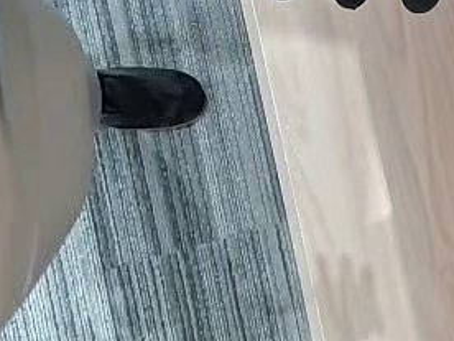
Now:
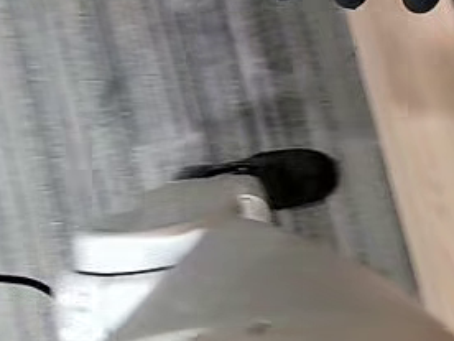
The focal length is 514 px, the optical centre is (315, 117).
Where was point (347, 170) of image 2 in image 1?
[212, 91]
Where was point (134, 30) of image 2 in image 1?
out of view
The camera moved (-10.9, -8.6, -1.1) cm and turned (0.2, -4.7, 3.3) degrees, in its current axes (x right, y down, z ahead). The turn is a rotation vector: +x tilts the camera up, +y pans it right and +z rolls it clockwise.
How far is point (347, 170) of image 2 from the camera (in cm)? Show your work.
In image 1: (212, 91)
Lens distortion: small
With the camera's turn undone = (212, 91) rotated by (-0.2, 4.7, -3.3) degrees = (254, 98)
Parallax in x = 254 - 347 = -93 px
Pixels from centre = 254 - 315 = -61 px
Depth = (focal length * move right - pixels from centre * move ahead) / parallax = (514 * (-10.9) - (-61) * (-1.1)) / (-93) = (-5602.6 - 67.1) / (-93) = -5669.7 / (-93) = 61.0 cm
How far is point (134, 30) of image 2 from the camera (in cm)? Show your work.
In image 1: out of view, so can't triangulate
Depth by eye: about 57.6 cm
